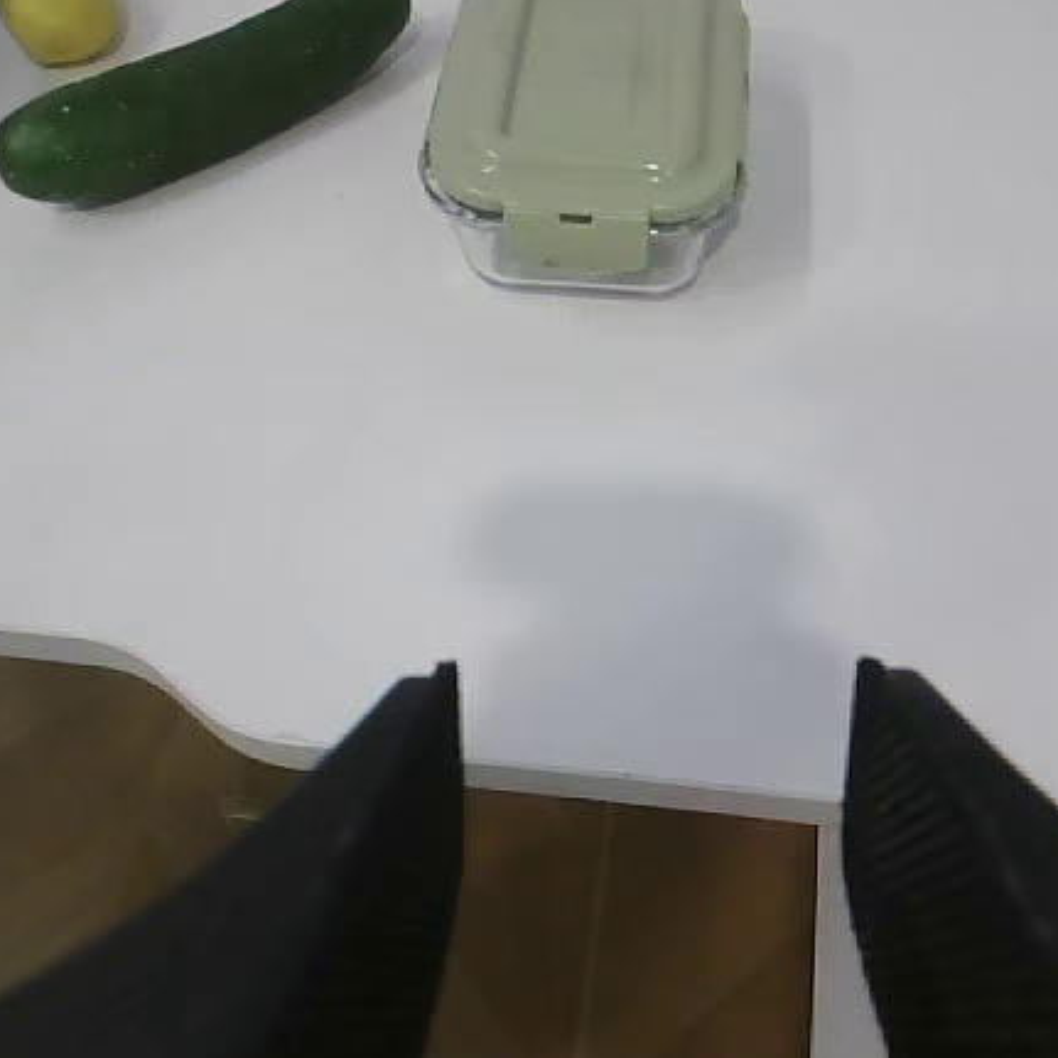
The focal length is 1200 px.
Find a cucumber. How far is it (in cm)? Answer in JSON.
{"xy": [200, 87], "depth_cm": 43.5}
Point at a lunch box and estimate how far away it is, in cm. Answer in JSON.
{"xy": [587, 114], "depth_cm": 39.5}
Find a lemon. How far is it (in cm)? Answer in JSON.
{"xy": [55, 3], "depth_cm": 46.7}
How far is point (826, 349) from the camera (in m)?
0.412
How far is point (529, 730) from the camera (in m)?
0.327
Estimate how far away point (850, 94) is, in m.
0.498
